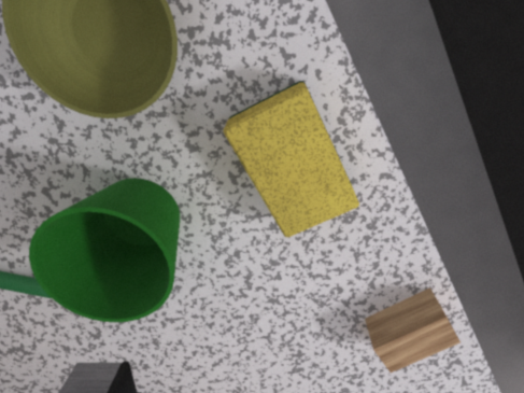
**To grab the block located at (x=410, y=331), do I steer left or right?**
right

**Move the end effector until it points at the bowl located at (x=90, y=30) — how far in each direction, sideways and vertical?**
137 mm to the left; 66 mm up

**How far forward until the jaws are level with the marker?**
200 mm

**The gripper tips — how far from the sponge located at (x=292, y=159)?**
187 mm

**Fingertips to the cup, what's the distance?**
262 mm

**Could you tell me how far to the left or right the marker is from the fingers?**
244 mm to the left

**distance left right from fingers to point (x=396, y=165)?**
70 mm to the right

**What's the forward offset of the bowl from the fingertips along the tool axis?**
211 mm

